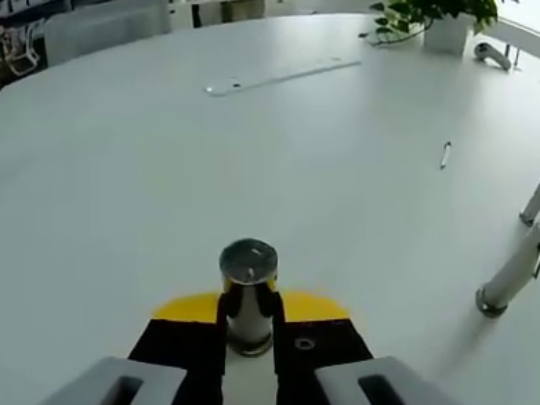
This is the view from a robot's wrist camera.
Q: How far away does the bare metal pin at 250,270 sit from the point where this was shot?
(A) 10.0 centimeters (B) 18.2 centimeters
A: A
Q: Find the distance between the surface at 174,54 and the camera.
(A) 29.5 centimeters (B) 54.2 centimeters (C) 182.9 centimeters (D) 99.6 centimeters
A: B
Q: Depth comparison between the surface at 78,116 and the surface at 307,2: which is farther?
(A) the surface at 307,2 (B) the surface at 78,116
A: A
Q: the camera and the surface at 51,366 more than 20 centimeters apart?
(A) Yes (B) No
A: B
